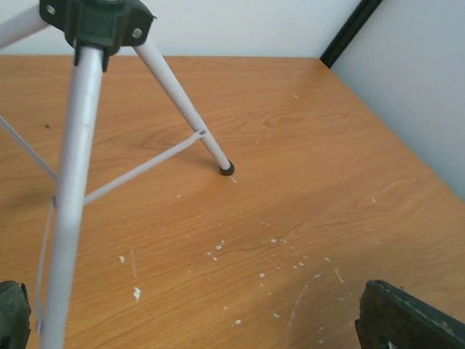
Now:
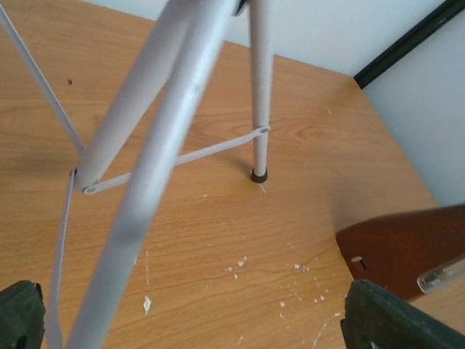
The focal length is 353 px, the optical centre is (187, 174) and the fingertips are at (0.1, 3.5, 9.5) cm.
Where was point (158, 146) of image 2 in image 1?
[70, 170]
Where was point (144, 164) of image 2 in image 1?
[63, 189]
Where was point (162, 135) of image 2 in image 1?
[71, 162]
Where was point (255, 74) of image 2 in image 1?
[168, 93]
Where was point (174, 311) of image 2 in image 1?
[162, 295]
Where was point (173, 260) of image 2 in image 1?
[156, 254]
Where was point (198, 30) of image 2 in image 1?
[79, 88]
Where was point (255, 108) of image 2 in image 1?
[185, 117]
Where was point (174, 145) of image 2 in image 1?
[81, 170]
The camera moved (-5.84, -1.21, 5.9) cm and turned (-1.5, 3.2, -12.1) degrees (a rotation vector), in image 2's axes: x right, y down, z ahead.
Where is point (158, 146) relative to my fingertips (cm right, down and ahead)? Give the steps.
Match in image 1: (70, 170)
Lens distortion: small
Without the rotation = (70, 170) rotated by (1.5, -3.2, 12.1) degrees = (52, 134)
Disparity in x = 52 - 158 = -106 px
Pixels from centre = 52 - 187 = -135 px
Depth = (focal length * move right - pixels from centre * move ahead) / disparity = (353 * (-5.84) - (-135) * 5.9) / (-106) = (-2061.52 - (-796.5)) / (-106) = -1265.02 / (-106) = 11.9 cm
Right of the camera = (x - centre x) * depth / focal length = (158 - 187) * 11.9 / 353 = -1.0 cm
Down from the camera = (y - centre y) * depth / focal length = (146 - 174) * 11.9 / 353 = -0.9 cm
Offset = (right, down, depth) - fingertips = (-1.0, -0.9, 11.9) - (0.1, 3.5, 9.5) = (-1.1, -4.4, 2.4) cm
Between the fingers? no
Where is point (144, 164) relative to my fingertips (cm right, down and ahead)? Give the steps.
Match in image 1: (63, 189)
Lens distortion: small
Without the rotation = (63, 189) rotated by (1.5, -3.2, 12.1) degrees = (41, 151)
Disparity in x = 41 - 144 = -103 px
Pixels from centre = 41 - 187 = -146 px
Depth = (focal length * move right - pixels from centre * move ahead) / disparity = (353 * (-5.84) - (-146) * 5.9) / (-103) = (-2061.52 - (-861.4)) / (-103) = -1200.12 / (-103) = 11.7 cm
Right of the camera = (x - centre x) * depth / focal length = (144 - 187) * 11.7 / 353 = -1.4 cm
Down from the camera = (y - centre y) * depth / focal length = (164 - 174) * 11.7 / 353 = -0.3 cm
Offset = (right, down, depth) - fingertips = (-1.4, -0.3, 11.7) - (0.1, 3.5, 9.5) = (-1.5, -3.8, 2.2) cm
Between the fingers? no
